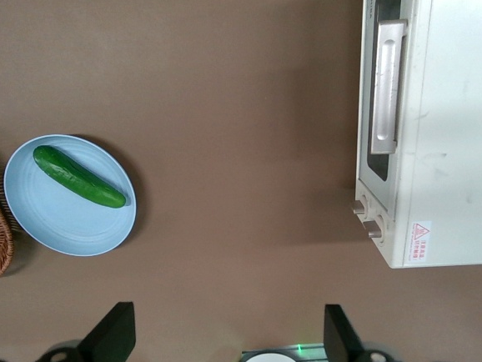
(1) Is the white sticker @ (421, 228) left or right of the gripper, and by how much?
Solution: right 0.201 meters
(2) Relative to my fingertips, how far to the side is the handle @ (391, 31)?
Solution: right 0.141 meters
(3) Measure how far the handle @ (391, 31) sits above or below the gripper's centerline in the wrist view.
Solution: up 0.190 meters
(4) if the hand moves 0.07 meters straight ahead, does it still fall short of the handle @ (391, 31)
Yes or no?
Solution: yes
